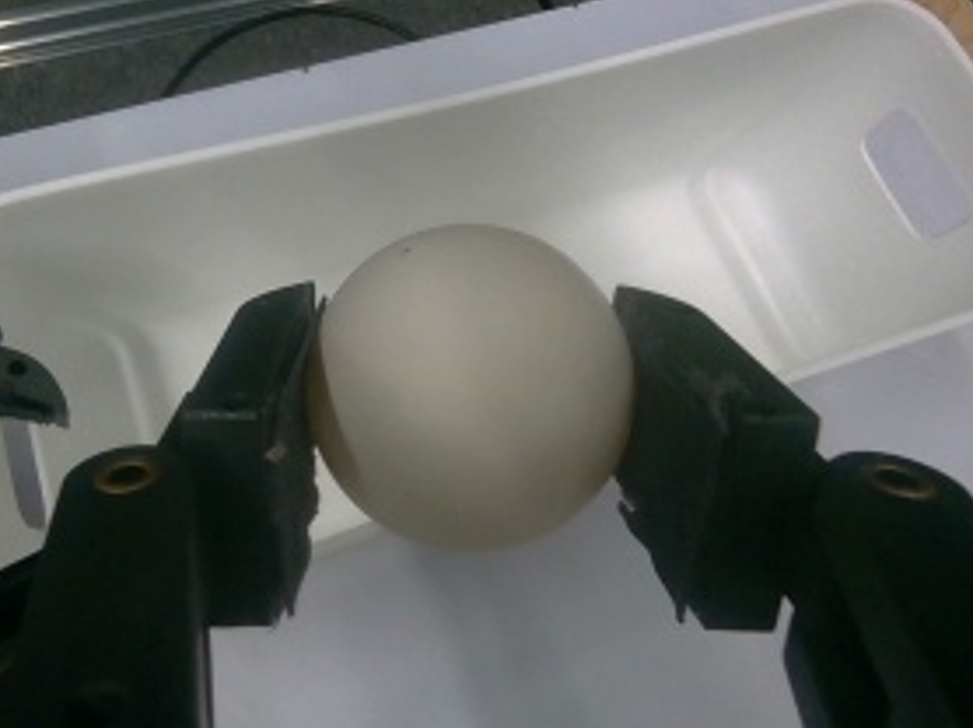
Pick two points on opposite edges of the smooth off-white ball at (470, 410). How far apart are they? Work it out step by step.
True size ~ 3.9 cm
Edges: (470, 225), (470, 547)
Size in pixels = 547 - 225 = 322 px
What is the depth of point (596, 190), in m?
0.285
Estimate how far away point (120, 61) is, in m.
1.146
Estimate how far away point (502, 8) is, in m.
1.232
